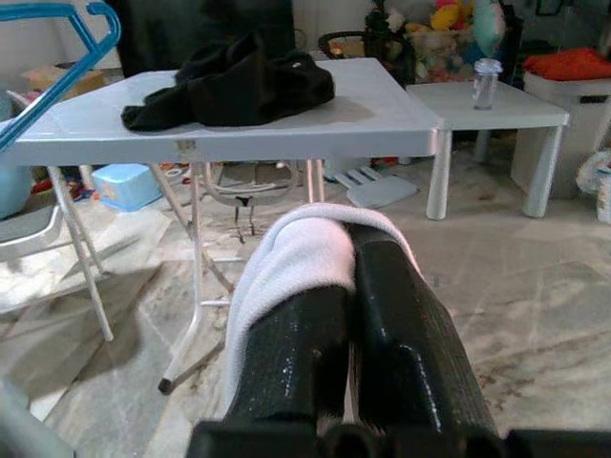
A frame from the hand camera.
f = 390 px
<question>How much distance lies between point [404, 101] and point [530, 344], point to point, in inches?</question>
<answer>31.6</answer>
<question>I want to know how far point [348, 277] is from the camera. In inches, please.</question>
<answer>2.8</answer>
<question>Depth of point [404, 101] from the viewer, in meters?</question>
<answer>0.693</answer>
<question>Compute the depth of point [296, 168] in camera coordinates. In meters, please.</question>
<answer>1.058</answer>
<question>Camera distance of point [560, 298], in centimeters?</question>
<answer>121.8</answer>
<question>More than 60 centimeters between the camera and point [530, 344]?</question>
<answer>yes</answer>
